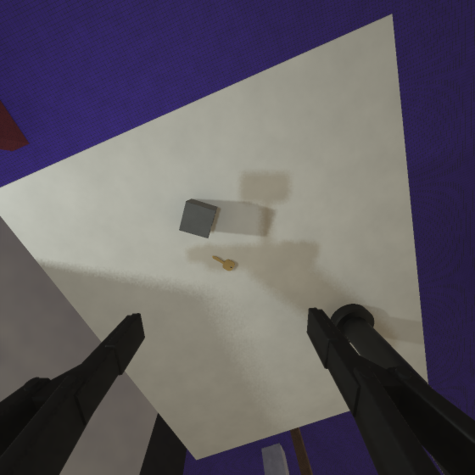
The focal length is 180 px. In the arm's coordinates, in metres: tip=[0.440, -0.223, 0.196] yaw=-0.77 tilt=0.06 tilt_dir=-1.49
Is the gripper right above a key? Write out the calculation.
Key: pixel (226, 263)
Spot straight below the gripper: (226, 232)
Offset right in the picture ~ -0.003 m
Offset up in the picture ~ -0.060 m
Picture right, in the arm's axes = (cos(yaw), sin(yaw)) = (cos(-0.77), sin(-0.77)) = (0.718, -0.696)
Picture up, in the arm's axes = (-sin(yaw), cos(yaw)) = (0.696, 0.718)
Move = offset right * picture right + offset up * picture up = -0.003 * (0.718, -0.696) + (-0.060) * (0.696, 0.718) = (-0.044, -0.041) m
New position = tip + move = (0.440, -0.223) + (-0.044, -0.041) = (0.396, -0.264) m
Length of the move = sqrt((-0.044)**2 + (-0.041)**2) = 0.060 m
Lined up (within 0.02 m)? 0.060 >= 0.02, so no
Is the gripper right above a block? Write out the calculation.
Block: pixel (198, 218)
Spot straight below the gripper: (226, 232)
Offset right in the picture ~ -0.042 m
Offset up in the picture ~ 0.037 m
Picture right, in the arm's axes = (cos(yaw), sin(yaw)) = (cos(-0.77), sin(-0.77)) = (0.718, -0.696)
Picture up, in the arm's axes = (-sin(yaw), cos(yaw)) = (0.696, 0.718)
Move = offset right * picture right + offset up * picture up = -0.042 * (0.718, -0.696) + 0.037 * (0.696, 0.718) = (-0.004, 0.056) m
New position = tip + move = (0.440, -0.223) + (-0.004, 0.056) = (0.436, -0.167) m
Length of the move = sqrt((-0.004)**2 + 0.056**2) = 0.056 m
Lined up (within 0.02 m)? 0.056 >= 0.02, so no
